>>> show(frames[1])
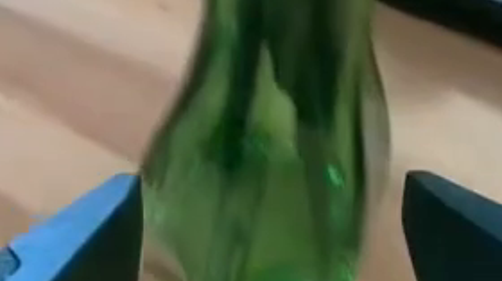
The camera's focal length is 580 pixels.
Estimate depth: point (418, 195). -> 10.0 cm
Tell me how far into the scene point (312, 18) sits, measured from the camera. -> 10.1 cm
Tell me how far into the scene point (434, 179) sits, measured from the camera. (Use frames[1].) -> 10.2 cm
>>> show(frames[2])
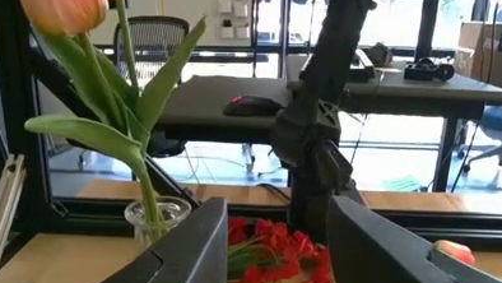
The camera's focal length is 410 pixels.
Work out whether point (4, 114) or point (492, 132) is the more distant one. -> Point (492, 132)
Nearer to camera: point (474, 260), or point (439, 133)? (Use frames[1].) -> Point (474, 260)
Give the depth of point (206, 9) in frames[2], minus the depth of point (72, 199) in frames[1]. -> 280.8 cm
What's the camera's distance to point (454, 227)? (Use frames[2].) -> 55.8 cm
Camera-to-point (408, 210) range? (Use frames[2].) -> 58.8 cm
